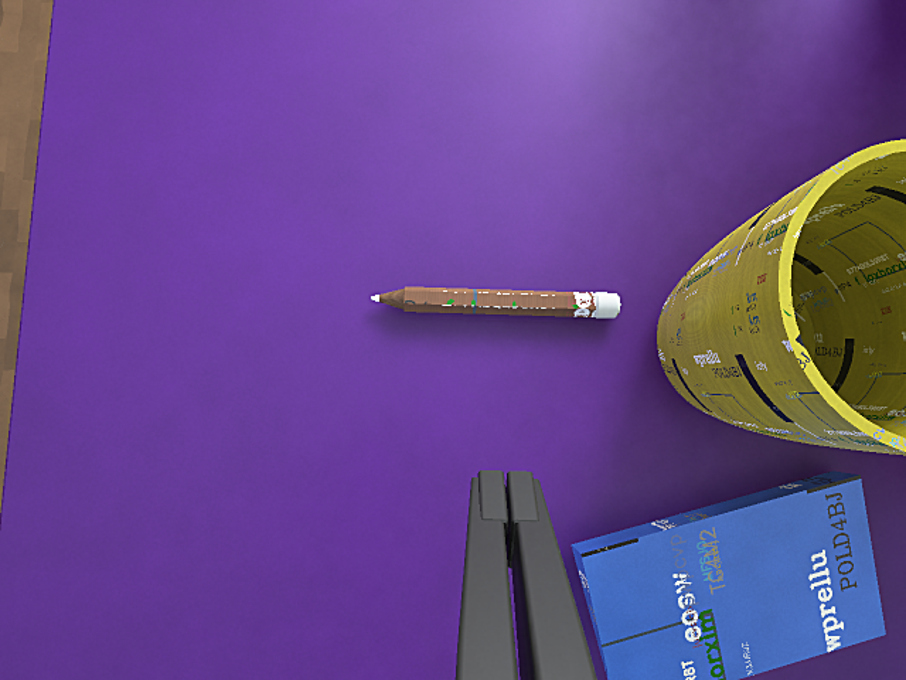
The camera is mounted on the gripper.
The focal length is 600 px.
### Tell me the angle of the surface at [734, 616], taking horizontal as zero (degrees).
13

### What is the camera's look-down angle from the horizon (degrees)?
83

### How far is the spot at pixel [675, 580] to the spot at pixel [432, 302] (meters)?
0.13

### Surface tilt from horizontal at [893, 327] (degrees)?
85

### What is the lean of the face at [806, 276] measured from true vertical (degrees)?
10

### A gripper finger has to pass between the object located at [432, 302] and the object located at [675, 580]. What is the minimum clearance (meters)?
0.08

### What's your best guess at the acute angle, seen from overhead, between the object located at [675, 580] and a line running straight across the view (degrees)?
14

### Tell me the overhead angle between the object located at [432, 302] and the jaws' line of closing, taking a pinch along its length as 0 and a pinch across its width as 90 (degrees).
0

